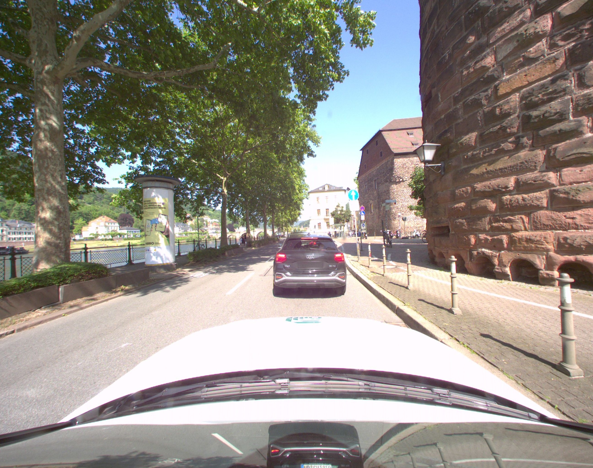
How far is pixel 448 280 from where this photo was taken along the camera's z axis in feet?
17.8

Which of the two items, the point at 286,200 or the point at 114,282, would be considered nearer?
the point at 114,282

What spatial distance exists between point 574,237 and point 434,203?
3.32 metres

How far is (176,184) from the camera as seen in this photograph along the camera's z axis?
1112 centimetres

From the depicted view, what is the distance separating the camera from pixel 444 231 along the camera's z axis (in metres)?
7.32

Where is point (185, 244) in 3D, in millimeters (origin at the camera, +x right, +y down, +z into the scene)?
(-9768, 968, 18831)

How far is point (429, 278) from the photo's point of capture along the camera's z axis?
5.71 metres

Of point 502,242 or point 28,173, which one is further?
point 28,173

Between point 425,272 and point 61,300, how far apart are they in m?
9.52

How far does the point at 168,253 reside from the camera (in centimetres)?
1024

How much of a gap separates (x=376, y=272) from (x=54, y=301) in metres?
8.37

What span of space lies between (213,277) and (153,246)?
12.5 ft

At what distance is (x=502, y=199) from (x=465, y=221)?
3.14 feet

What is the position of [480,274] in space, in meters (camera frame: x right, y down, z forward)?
(4.65, 1.07, 5.75)

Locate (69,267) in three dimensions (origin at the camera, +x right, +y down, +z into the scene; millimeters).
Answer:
(-5919, 882, 5689)

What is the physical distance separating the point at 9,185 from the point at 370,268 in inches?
679

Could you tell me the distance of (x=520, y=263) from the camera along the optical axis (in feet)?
17.0

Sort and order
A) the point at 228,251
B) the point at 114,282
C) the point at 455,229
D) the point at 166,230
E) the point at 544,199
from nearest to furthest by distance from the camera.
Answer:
the point at 544,199 → the point at 455,229 → the point at 114,282 → the point at 166,230 → the point at 228,251

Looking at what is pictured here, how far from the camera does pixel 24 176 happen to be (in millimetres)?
10160

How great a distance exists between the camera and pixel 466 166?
583cm

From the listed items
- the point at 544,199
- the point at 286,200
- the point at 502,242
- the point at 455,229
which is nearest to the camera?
the point at 544,199

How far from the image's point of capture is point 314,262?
5.20 meters

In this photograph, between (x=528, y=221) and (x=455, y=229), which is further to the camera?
(x=455, y=229)
